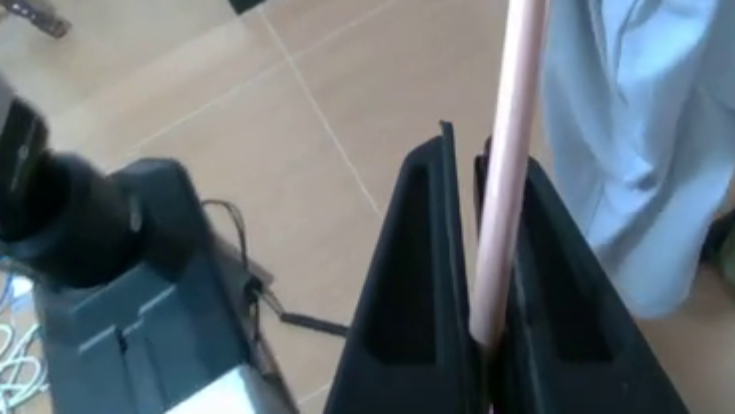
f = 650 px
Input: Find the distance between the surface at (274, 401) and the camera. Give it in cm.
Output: About 43.1 cm
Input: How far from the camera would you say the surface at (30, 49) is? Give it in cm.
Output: About 221.8 cm
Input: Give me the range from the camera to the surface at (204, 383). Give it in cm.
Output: About 44.0 cm
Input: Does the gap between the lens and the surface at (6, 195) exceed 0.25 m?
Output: Yes
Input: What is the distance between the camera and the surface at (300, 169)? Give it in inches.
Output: About 59.4 in
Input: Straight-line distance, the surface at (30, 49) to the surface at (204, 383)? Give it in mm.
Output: About 2139 mm
